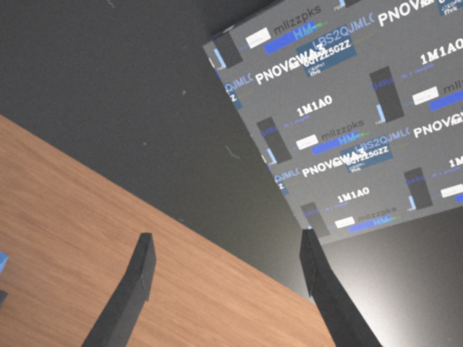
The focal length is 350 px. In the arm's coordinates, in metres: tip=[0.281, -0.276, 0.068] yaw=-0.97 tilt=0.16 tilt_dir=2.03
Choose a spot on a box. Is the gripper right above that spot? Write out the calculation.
Box: pixel (351, 106)
Going straight down, the gripper lands at: (252, 127)
Offset right in the image ≈ 0.065 m
Offset up in the image ≈ 0.028 m
Image right, in the arm's axes = (cos(yaw), sin(yaw)) = (cos(-0.97), sin(-0.97)) = (0.565, -0.825)
Image up, in the arm's axes = (-sin(yaw), cos(yaw)) = (0.825, 0.565)
Move = offset right × image right + offset up × image up = 0.065 × (0.565, -0.825) + 0.028 × (0.825, 0.565) = (0.060, -0.038) m
Goal = tip + move = (0.281, -0.276) + (0.060, -0.038) = (0.341, -0.314) m
Length of the move = √(0.060² + (-0.038)²) = 0.071 m
Lined up (within 0.02 m)? 0.071 ≥ 0.02, so no
